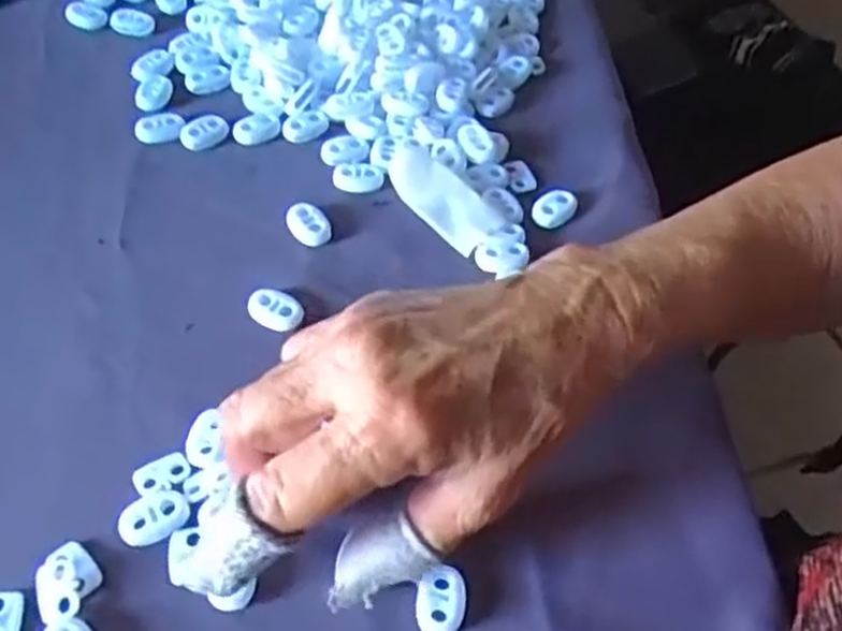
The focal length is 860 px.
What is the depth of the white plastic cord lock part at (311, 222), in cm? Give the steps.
Endpoints: (286, 225), (331, 225)
Physical span ~ 1.9 cm
Span in pixels = 331 - 286 = 45 px
Depth = focal length * physical span / span in pixels = 860 * 1.9 / 45 = 36.3 cm
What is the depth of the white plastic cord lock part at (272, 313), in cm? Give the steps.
Endpoints: (247, 310), (304, 310)
Physical span ~ 2.2 cm
Span in pixels = 304 - 247 = 57 px
Depth = focal length * physical span / span in pixels = 860 * 2.2 / 57 = 33.2 cm
